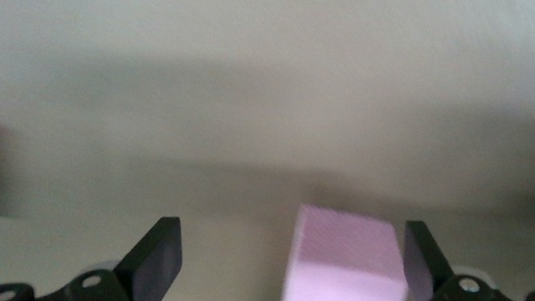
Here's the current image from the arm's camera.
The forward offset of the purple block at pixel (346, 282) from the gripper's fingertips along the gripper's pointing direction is 2.4 cm.
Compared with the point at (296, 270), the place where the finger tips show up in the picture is higher.
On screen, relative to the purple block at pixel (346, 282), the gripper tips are higher.
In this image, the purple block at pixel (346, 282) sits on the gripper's right.
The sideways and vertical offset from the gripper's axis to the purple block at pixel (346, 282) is 2.5 cm right and 3.5 cm down.
